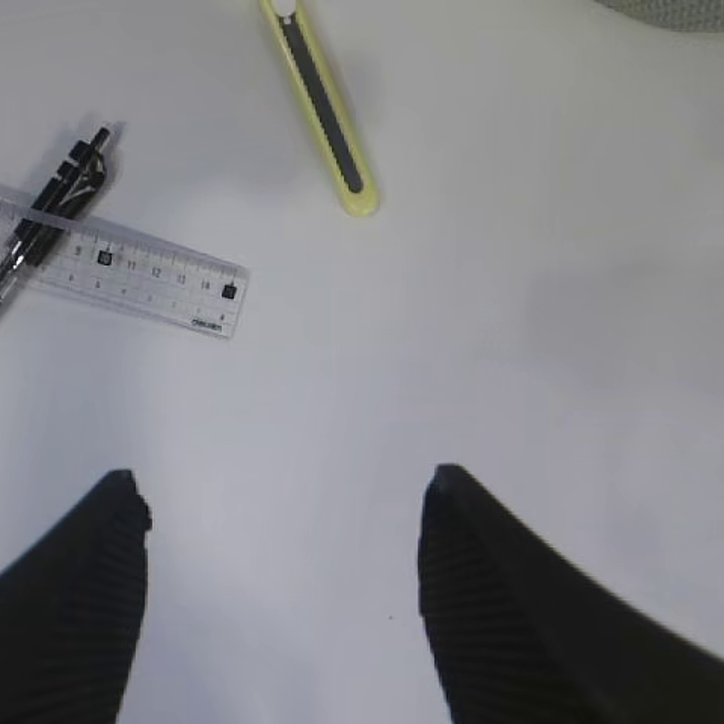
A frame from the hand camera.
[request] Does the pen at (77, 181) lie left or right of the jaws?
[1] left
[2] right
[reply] [1] left
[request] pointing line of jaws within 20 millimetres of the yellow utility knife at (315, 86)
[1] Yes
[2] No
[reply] [2] No
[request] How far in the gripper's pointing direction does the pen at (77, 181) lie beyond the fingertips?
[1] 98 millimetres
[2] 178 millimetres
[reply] [2] 178 millimetres
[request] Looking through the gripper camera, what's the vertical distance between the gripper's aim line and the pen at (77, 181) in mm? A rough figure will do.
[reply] Up 10 millimetres.
